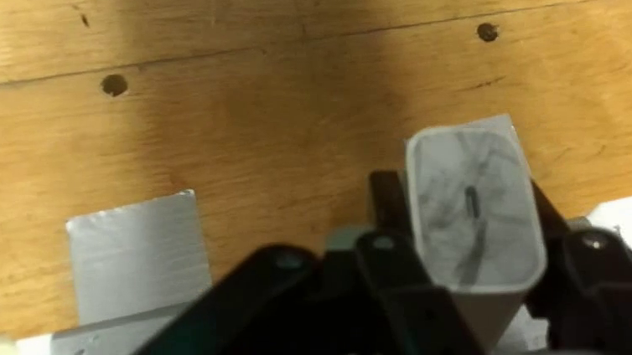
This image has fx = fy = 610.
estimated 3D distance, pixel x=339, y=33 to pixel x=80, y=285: 5.7 in
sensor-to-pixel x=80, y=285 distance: 8.8 in
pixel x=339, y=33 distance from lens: 10.6 in
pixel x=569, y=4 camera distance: 11.0 in
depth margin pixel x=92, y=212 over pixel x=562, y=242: 4.2 in
